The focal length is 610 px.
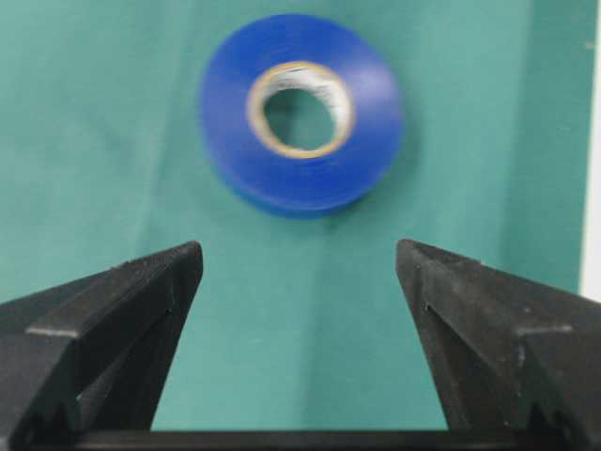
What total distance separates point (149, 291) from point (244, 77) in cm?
12.1

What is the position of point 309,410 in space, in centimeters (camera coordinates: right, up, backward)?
(0.4, -6.3, -21.7)

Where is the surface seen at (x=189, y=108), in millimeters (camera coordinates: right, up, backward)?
(-41, 48, -234)

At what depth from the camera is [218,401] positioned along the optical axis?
0.215 metres

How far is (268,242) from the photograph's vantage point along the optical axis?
0.227 metres

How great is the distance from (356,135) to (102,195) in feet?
0.313

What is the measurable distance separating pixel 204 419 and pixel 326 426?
0.043m

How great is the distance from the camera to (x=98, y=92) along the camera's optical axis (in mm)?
232

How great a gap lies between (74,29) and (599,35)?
0.214 m

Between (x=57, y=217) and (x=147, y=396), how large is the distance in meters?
0.121

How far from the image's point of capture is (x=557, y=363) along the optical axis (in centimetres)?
8.0

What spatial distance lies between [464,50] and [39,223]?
0.586 ft

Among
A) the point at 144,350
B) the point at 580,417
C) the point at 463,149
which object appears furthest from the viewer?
the point at 463,149

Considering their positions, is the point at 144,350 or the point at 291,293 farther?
the point at 291,293

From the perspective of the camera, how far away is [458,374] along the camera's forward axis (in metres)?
0.123

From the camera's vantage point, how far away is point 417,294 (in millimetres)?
140

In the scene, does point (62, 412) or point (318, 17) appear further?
point (318, 17)

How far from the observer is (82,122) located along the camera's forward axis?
0.229 meters

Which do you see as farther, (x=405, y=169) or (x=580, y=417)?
(x=405, y=169)

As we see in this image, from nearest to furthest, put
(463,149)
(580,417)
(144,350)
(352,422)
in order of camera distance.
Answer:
(580,417) → (144,350) → (352,422) → (463,149)

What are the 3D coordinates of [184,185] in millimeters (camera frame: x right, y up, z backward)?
(-42, 18, -228)

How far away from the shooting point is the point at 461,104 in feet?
0.803

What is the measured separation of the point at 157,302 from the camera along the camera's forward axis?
0.124 m
